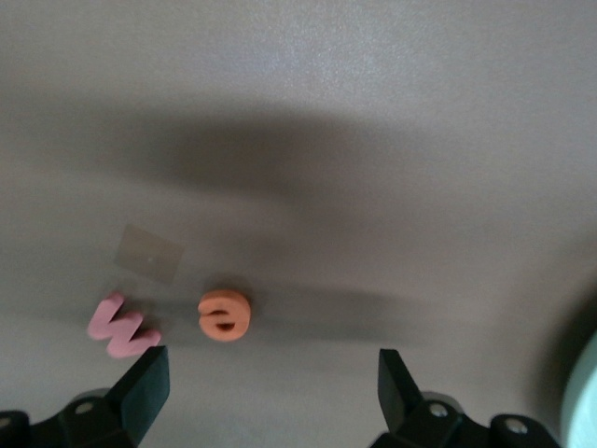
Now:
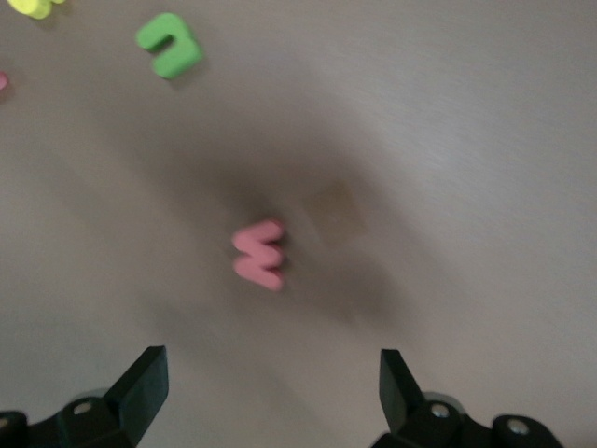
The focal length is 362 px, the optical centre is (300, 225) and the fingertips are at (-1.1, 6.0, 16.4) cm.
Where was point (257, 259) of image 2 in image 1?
[118, 336]
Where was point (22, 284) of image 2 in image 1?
out of view
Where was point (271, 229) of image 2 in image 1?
[106, 306]
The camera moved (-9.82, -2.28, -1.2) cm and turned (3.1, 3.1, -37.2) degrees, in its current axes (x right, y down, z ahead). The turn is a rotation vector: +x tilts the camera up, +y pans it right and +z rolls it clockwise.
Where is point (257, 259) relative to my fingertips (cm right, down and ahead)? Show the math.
In image 1: (118, 336)
Lens distortion: small
With the camera's turn undone = (118, 336) rotated by (-3.1, -3.1, 37.2) degrees = (54, 215)
Disparity in x = 54 - 257 = -203 px
Pixels from centre = 54 - 300 = -246 px
Depth = (focal length * move right - pixels from centre * move ahead) / disparity = (362 * (-9.82) - (-246) * (-1.2)) / (-203) = (-3554.84 - 295.2) / (-203) = -3850.04 / (-203) = 19.0 cm
Right of the camera = (x - centre x) * depth / focal length = (257 - 300) * 19.0 / 362 = -2.3 cm
Down from the camera = (y - centre y) * depth / focal length = (259 - 225) * 19.0 / 362 = 1.8 cm
Offset = (right, down, depth) - fingertips = (-2.3, 1.8, 19.0) - (-1.1, 6.0, 16.4) = (-1.2, -4.2, 2.6) cm
Would closing now pinch that exact spot? no
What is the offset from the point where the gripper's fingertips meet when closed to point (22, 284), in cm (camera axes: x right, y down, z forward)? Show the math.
In image 1: out of view, so can't triangulate
Estimated depth: about 21.8 cm
Right of the camera: about -17.0 cm
Down from the camera: about 3.6 cm
Offset = (right, down, depth) - fingertips = (-17.0, 3.6, 21.8) - (-1.1, 6.0, 16.4) = (-15.9, -2.4, 5.4) cm
Would closing now pinch that exact spot? no
